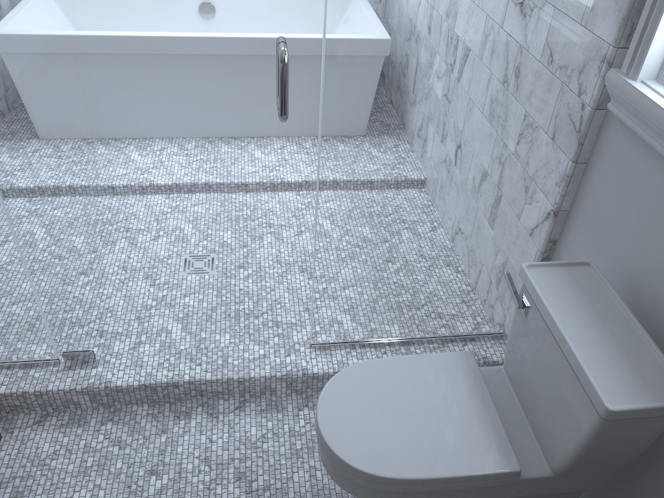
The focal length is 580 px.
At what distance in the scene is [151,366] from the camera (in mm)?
1902

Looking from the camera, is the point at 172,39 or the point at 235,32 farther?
the point at 235,32

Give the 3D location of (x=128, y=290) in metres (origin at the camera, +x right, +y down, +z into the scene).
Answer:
(-1.20, 0.24, 3.38)

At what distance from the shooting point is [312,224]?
12.9 ft

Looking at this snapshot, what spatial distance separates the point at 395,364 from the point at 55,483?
1.06 m

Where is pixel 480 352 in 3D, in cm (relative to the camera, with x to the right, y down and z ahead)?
(53, 37, 203)

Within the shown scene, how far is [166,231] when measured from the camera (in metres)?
3.64

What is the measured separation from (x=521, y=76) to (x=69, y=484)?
364 centimetres

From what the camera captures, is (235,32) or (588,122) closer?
(588,122)

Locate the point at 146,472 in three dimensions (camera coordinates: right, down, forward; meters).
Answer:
(-0.56, 0.67, 1.72)

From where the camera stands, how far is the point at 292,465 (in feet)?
5.79

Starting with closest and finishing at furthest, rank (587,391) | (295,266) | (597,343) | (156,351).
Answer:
(587,391) < (597,343) < (156,351) < (295,266)

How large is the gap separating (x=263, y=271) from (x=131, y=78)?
1.78 meters

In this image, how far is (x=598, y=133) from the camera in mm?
1558

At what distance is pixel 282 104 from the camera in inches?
53.7

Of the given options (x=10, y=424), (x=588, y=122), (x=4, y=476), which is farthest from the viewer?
(x=10, y=424)

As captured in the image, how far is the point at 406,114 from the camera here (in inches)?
189

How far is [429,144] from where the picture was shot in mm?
4493

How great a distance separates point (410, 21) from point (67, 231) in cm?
317

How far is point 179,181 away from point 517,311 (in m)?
2.89

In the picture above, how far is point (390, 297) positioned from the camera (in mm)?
3870

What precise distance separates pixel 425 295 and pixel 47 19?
3541mm

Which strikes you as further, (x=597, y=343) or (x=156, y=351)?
(x=156, y=351)
